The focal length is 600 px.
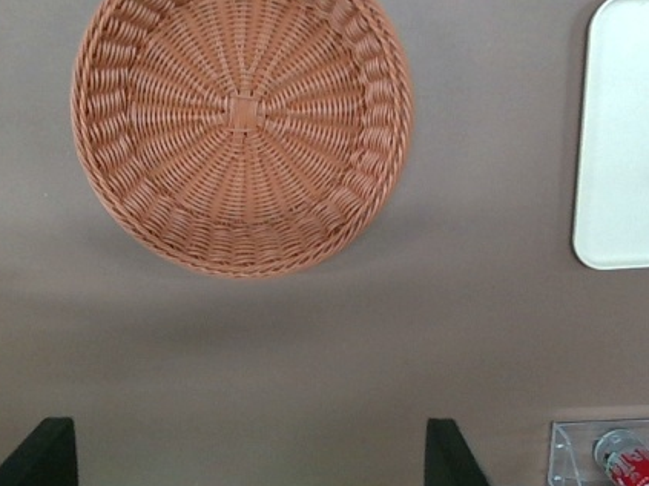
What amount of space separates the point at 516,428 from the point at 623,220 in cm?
25.3

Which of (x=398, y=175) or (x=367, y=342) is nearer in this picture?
(x=398, y=175)

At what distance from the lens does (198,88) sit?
0.54 m

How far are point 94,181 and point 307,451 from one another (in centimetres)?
36.9

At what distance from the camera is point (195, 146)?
55.5cm

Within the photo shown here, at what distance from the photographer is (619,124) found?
1.921 feet

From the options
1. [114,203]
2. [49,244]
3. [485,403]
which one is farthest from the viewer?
[485,403]

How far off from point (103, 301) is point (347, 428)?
295 millimetres

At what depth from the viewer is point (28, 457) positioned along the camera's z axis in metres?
0.12

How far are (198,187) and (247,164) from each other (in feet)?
0.17

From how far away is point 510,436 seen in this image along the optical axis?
2.203 feet

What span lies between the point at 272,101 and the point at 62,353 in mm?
342

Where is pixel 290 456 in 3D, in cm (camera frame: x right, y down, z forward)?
(-3.8, 23.7, 66.2)

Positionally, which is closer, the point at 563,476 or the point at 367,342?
the point at 367,342

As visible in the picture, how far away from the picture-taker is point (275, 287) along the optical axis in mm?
609

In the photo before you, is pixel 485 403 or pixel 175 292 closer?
pixel 175 292

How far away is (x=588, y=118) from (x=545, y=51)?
79 millimetres

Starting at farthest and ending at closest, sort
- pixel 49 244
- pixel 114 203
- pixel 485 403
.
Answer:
pixel 485 403 > pixel 49 244 > pixel 114 203

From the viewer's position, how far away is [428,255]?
24.02 inches

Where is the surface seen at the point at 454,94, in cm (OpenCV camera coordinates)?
(12.3, -14.2, 57.0)

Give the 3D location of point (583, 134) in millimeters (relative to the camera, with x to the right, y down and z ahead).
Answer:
(251, -106, 586)

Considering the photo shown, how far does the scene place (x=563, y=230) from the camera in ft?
2.01

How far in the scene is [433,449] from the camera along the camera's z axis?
0.14 meters
